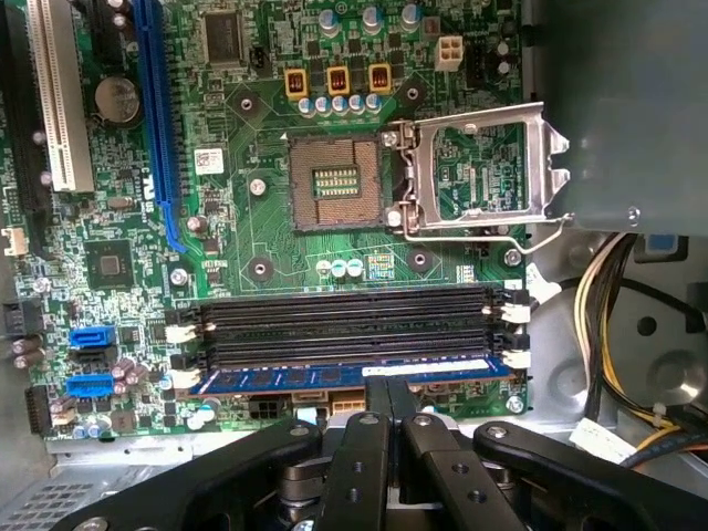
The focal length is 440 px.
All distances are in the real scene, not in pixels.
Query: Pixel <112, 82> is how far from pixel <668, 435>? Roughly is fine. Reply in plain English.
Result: About 28 centimetres.
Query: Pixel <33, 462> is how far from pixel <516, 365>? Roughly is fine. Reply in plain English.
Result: About 24 centimetres.
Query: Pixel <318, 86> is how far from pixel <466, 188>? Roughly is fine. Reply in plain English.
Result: About 8 centimetres.
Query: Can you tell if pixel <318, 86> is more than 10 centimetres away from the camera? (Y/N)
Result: Y
